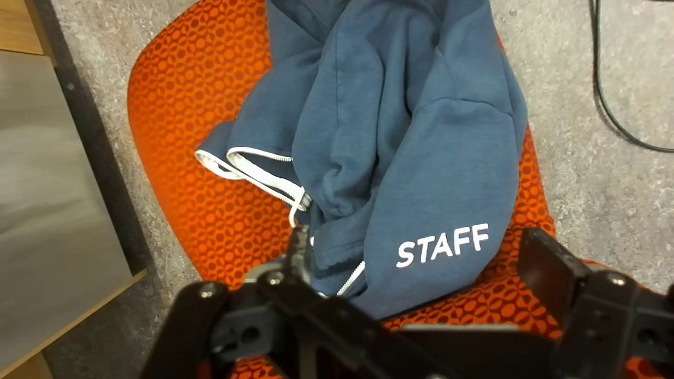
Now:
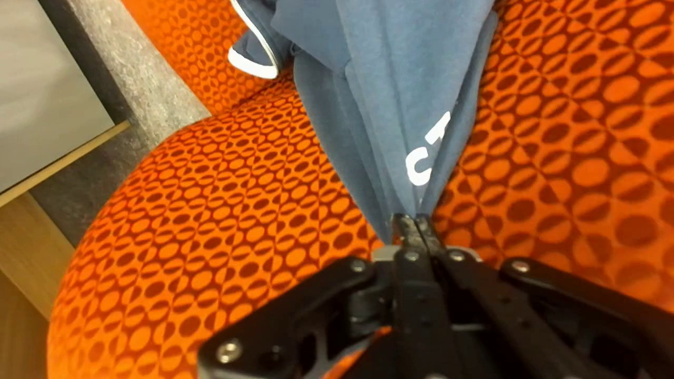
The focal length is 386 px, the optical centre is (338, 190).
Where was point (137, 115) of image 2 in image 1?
[156, 264]
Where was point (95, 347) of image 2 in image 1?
out of view
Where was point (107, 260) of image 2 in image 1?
out of view
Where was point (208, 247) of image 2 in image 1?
out of view
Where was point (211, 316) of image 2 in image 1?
out of view
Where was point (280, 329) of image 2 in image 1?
on the gripper
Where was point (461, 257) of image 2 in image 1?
on the gripper
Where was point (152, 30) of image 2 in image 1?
[189, 248]
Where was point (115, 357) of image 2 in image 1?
out of view
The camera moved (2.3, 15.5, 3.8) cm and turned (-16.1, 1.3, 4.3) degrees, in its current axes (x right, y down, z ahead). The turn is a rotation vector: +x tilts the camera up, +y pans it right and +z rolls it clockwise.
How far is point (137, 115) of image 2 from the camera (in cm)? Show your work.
Same point in image 1: (156, 264)
Lens distortion: small
Without the rotation = (156, 264) rotated by (16.1, -1.3, -4.3) degrees = (151, 169)
Disparity in y = 169 - 115 = 54 px
Pixels from centre = 169 - 190 = -21 px
Depth = (focal length * move down - pixels from centre * move ahead) / disparity = (386 * 15.5 - (-21) * 3.8) / 54 = (5983 - (-79.8)) / 54 = 6062.8 / 54 = 112.3 cm
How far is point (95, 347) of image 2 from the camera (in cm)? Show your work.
Same point in image 1: out of view, so can't triangulate
Depth: about 22.2 cm
